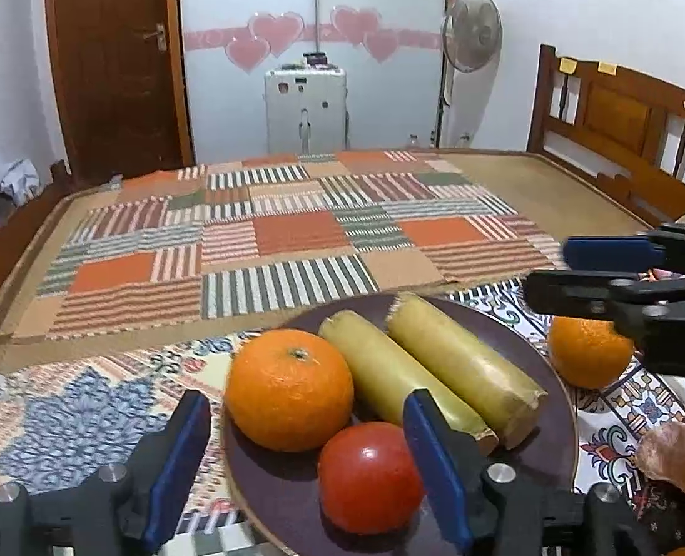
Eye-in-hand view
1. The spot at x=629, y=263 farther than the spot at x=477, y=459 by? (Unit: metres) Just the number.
0.07
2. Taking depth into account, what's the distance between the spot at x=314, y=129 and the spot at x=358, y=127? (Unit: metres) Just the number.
0.52
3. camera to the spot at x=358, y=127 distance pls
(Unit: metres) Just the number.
2.08
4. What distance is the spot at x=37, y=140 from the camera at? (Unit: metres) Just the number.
1.76
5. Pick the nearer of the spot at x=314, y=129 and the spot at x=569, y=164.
spot at x=569, y=164
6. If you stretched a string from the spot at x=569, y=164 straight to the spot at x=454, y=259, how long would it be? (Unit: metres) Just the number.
1.08
